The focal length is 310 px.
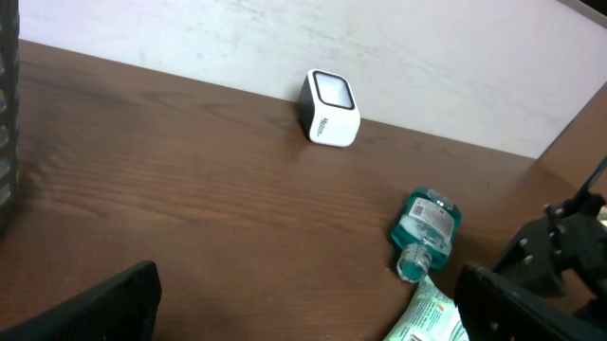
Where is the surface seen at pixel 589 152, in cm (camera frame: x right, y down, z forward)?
(74.9, -5.1, 80.5)

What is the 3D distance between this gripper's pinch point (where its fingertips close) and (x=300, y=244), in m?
0.235

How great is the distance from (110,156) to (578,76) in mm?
1004

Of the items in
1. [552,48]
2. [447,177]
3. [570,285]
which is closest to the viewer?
[570,285]

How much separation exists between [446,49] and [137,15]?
565 millimetres

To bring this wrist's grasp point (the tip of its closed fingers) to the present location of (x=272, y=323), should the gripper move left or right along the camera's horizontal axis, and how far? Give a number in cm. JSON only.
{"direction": "left", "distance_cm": 2.6}

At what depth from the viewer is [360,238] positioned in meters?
0.369

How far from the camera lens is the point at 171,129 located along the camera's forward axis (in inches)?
15.83

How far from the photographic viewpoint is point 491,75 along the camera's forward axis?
2.261ft

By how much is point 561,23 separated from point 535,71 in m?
0.104

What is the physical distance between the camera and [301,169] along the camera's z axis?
43.9 centimetres

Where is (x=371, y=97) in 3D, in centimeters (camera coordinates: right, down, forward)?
(13.8, -15.6, 64.9)

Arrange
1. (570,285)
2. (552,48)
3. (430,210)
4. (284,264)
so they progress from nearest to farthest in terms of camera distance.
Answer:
(284,264), (430,210), (570,285), (552,48)

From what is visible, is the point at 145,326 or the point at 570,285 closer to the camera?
the point at 145,326

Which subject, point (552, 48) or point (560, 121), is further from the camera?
point (560, 121)

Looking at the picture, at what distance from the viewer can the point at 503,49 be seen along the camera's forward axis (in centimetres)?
65.8

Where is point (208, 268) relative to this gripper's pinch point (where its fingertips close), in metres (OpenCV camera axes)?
(-0.084, 0.051, 0.170)

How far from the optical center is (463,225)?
0.478 metres

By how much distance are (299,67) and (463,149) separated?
0.473 metres

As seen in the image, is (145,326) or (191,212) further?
(191,212)

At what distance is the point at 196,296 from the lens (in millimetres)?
244

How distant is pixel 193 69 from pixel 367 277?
0.438m

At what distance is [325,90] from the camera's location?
1.682ft

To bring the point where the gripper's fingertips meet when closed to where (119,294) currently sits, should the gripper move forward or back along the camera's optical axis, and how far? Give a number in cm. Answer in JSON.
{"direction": "back", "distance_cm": 1.9}

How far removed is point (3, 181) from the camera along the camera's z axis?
0.620 feet

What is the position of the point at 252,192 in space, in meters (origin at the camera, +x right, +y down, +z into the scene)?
(-0.063, 0.026, 0.364)

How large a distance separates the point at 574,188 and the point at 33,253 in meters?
1.122
